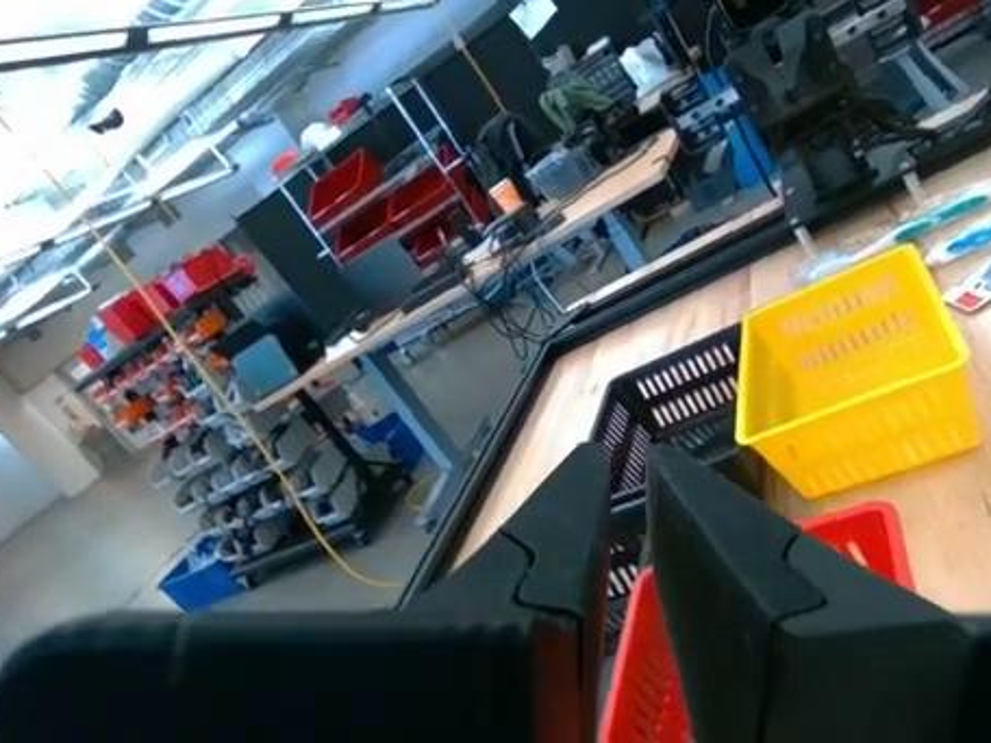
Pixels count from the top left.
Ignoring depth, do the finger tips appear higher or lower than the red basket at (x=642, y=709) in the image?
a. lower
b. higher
b.
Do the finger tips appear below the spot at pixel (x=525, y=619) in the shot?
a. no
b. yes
a.
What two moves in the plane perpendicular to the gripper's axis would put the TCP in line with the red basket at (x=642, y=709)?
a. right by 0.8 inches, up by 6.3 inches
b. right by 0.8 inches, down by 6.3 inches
b.
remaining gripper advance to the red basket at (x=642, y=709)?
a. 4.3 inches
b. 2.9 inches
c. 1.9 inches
a.
